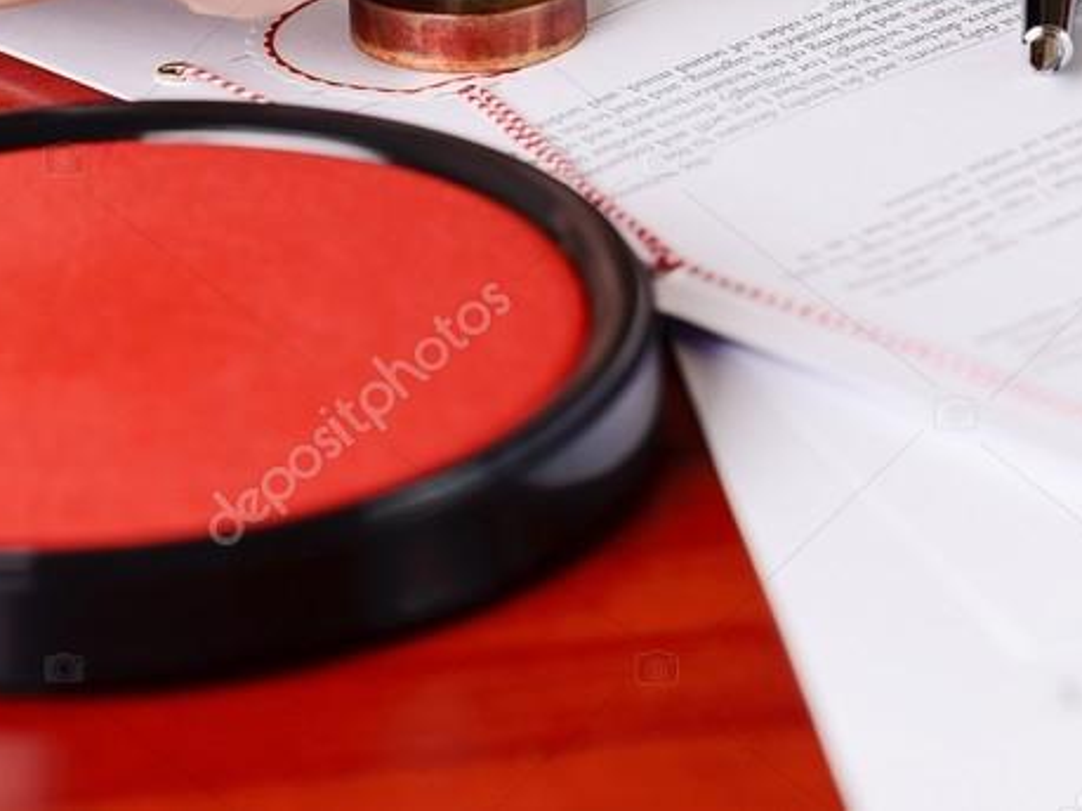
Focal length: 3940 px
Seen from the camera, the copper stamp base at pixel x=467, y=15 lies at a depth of 64.1 cm.
